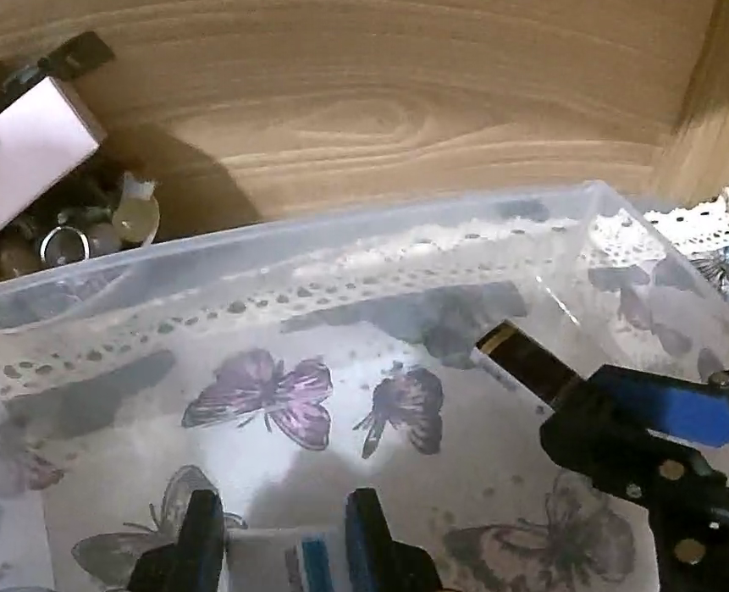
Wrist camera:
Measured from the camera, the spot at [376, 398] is 20.1 cm away.
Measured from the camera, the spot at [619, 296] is 27.3 cm away.
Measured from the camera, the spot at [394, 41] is 25.4 cm away.
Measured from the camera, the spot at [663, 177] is 40.2 cm away.
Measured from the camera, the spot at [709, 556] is 8.4 cm away.
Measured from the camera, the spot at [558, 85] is 31.4 cm away.
